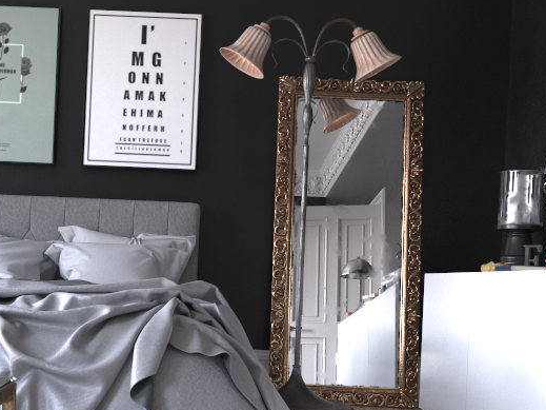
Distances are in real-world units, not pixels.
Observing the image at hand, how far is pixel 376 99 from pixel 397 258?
109cm

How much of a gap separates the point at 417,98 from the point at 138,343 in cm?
360

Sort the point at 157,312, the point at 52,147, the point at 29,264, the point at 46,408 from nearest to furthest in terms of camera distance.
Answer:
the point at 46,408 → the point at 157,312 → the point at 29,264 → the point at 52,147

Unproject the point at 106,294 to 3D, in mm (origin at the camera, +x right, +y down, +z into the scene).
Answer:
(-677, 363, 3754)

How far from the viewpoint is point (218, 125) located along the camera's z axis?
6.44 m

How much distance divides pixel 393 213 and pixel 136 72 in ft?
6.51

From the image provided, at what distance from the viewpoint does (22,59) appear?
20.6 feet

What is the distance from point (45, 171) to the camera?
20.6 ft

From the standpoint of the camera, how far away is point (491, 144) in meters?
6.62

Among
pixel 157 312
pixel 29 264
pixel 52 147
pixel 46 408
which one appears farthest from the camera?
pixel 52 147

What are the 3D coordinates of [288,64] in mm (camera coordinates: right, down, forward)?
(100, -950, 6524)

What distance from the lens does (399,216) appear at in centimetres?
641

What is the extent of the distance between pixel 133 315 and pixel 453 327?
7.32ft

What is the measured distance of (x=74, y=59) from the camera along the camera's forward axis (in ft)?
20.9

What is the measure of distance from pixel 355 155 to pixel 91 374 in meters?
3.43

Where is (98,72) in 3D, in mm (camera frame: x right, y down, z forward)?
(-1185, -900, 6336)

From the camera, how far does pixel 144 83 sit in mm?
6361

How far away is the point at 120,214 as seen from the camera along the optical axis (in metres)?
6.16

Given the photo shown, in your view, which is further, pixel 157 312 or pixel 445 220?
pixel 445 220

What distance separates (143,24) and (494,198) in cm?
267

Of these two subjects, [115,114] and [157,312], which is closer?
[157,312]

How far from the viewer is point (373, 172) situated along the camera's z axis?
21.1 ft
